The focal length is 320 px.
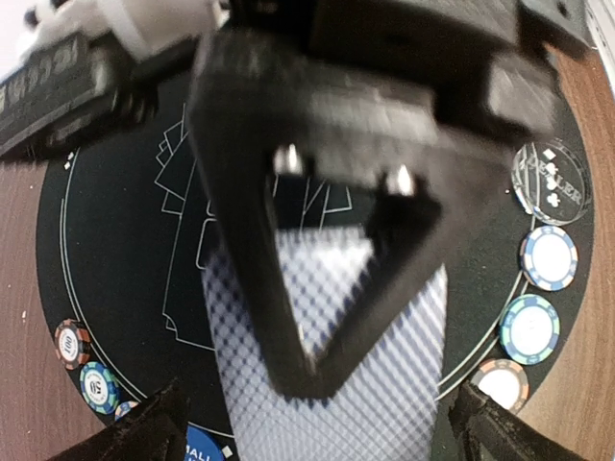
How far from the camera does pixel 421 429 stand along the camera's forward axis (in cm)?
8.7

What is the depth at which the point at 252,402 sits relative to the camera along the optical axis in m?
0.09

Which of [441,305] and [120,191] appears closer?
[441,305]

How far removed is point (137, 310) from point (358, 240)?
191mm

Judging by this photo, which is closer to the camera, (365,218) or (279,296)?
(279,296)

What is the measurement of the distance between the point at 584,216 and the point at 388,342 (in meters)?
0.18

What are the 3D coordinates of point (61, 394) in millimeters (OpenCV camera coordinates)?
(-228, 137, 204)

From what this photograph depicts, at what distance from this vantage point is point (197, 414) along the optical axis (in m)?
0.18

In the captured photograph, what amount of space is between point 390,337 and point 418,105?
5.9 cm

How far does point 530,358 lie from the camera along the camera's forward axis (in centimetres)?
15.0

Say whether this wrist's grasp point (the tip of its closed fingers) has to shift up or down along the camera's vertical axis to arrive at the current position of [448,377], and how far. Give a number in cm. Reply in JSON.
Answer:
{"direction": "down", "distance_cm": 2.6}

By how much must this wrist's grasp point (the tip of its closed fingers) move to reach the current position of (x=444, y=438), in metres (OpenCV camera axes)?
(0.074, 0.063, 0.062)

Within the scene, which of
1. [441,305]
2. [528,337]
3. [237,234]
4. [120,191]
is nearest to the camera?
[237,234]

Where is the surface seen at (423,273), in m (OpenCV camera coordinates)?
(0.024, 0.007, 0.070)

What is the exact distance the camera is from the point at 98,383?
0.624 ft

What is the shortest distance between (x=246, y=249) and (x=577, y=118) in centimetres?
26.0

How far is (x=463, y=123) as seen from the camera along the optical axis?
0.05 m

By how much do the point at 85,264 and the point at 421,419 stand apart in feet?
0.86

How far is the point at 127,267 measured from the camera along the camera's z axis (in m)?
0.21

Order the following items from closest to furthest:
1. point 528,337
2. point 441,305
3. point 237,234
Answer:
point 237,234
point 441,305
point 528,337

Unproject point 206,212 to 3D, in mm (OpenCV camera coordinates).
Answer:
(-74, -18, 208)

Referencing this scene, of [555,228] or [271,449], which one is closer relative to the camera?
[271,449]

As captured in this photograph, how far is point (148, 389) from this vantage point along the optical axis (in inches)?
7.47

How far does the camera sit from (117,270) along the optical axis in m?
0.21

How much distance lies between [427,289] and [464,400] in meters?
0.04

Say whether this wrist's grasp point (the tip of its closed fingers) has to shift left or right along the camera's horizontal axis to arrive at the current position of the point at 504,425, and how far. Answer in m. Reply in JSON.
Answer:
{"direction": "right", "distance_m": 0.047}

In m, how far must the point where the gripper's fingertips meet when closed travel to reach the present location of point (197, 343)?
0.12
